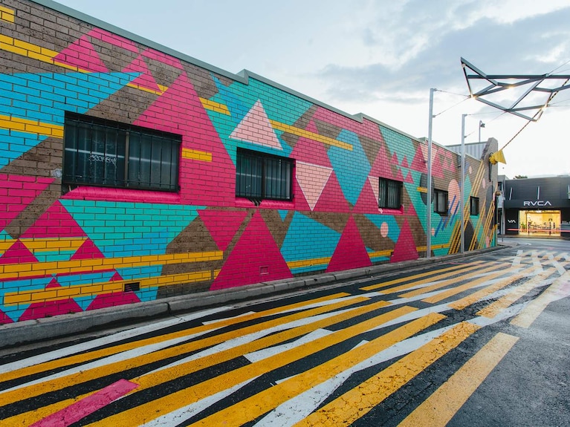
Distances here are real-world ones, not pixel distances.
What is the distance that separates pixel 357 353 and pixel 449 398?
1061 mm

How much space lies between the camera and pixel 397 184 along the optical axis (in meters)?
12.0

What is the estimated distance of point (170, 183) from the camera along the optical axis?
19.2 ft

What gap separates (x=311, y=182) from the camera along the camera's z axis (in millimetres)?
8375

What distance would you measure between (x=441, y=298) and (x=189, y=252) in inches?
208

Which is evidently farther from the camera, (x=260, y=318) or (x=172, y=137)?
(x=172, y=137)

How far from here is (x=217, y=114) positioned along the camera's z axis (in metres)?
6.38

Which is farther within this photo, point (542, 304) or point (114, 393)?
point (542, 304)

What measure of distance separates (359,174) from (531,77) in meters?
7.27

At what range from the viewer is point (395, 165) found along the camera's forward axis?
11.6 metres

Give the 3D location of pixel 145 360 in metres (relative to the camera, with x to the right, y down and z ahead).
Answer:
(-1.59, 1.67, 3.38)

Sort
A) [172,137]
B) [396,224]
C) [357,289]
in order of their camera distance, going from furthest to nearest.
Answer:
[396,224]
[357,289]
[172,137]

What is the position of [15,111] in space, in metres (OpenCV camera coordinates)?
(-3.78, -1.43, 4.17)

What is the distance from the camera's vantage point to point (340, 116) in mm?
9391

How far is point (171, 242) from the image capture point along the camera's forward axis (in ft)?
18.5

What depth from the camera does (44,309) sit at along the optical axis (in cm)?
435

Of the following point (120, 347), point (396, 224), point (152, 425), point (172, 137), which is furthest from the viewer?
point (396, 224)

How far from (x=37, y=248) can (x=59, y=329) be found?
120 centimetres

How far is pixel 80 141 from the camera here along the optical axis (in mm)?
4927

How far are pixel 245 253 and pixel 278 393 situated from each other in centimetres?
421

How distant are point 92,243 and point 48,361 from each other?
1921 millimetres

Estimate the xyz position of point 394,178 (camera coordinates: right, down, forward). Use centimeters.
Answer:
(425, -136, 1155)

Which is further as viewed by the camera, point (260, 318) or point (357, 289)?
point (357, 289)
